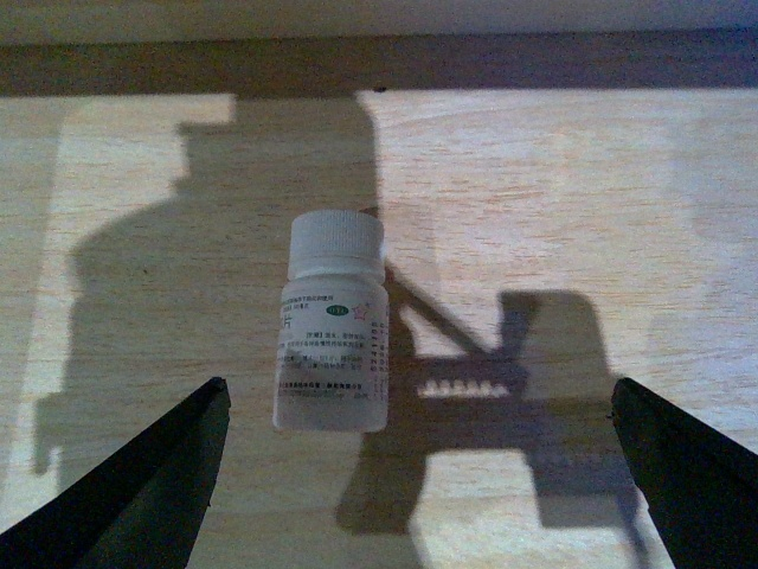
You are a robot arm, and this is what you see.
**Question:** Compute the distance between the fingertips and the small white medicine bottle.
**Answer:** 0.029 metres.

